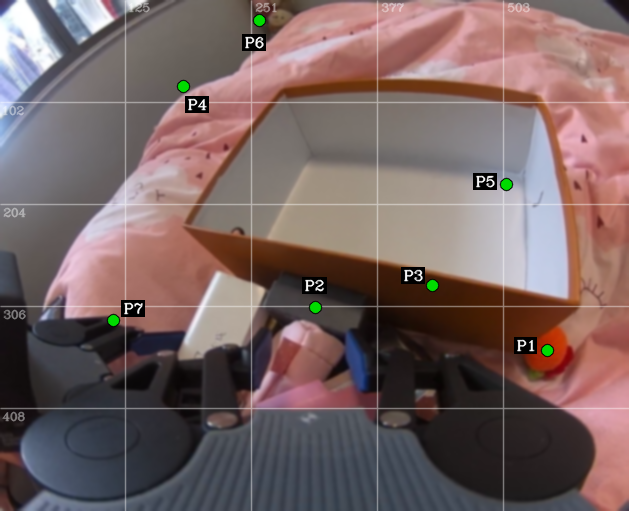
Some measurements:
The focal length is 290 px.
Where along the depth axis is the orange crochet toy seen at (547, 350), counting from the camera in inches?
6.9 in
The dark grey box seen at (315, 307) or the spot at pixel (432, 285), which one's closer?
the spot at pixel (432, 285)
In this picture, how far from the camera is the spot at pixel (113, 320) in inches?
7.8 in
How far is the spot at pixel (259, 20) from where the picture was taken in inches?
59.0 in
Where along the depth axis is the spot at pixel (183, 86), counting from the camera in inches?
49.9 in
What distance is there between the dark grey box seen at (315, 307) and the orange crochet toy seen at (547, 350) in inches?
7.8 in
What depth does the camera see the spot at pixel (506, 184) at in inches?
11.0 in
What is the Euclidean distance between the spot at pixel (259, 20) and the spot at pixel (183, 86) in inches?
33.0 in
